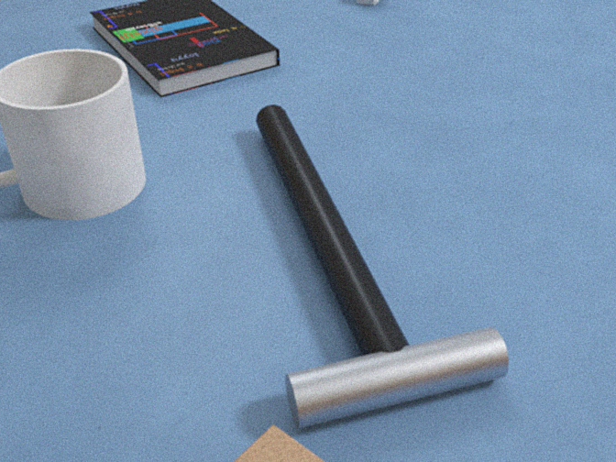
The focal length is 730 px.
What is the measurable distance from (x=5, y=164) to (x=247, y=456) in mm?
336

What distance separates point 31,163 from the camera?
46.5 centimetres

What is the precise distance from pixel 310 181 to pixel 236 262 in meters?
0.07

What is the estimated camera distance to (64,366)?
39.0 cm

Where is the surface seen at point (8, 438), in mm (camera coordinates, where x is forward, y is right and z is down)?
(354, -143, 100)

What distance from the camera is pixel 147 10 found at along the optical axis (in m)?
0.73

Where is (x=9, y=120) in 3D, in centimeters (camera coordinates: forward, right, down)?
(45.1, -18.2, -6.7)

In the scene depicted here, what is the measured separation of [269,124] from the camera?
54.0 centimetres

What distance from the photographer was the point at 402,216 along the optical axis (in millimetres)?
490

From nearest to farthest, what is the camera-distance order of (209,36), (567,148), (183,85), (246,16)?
1. (567,148)
2. (183,85)
3. (209,36)
4. (246,16)

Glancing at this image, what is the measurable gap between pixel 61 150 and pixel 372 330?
0.23m

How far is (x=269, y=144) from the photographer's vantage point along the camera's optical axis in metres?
0.53

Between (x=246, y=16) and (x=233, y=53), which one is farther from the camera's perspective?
(x=246, y=16)

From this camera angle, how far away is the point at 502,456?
34.3 cm

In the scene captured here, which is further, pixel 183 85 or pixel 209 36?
pixel 209 36

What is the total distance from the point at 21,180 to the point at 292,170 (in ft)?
0.58

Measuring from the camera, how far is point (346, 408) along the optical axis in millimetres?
347
